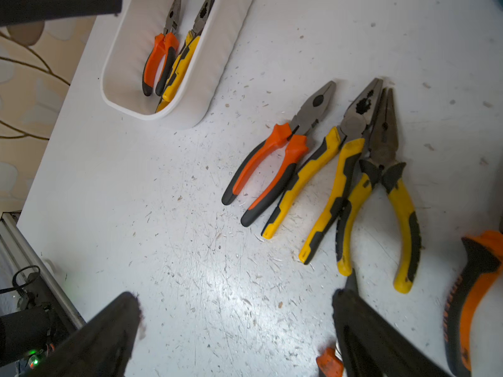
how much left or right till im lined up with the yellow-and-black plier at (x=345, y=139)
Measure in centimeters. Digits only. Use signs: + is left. -10.6
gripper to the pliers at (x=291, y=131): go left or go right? right
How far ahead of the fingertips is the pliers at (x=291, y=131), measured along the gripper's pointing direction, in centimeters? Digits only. 15.4
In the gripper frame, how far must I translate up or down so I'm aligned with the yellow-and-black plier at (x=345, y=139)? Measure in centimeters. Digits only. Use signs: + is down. -3.4
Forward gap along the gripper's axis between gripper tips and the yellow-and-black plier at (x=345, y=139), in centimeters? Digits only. 13.5
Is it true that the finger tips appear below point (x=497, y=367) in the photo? no
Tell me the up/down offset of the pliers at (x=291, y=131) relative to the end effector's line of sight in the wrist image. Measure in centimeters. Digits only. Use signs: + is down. -3.6
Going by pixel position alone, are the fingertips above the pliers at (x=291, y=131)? no
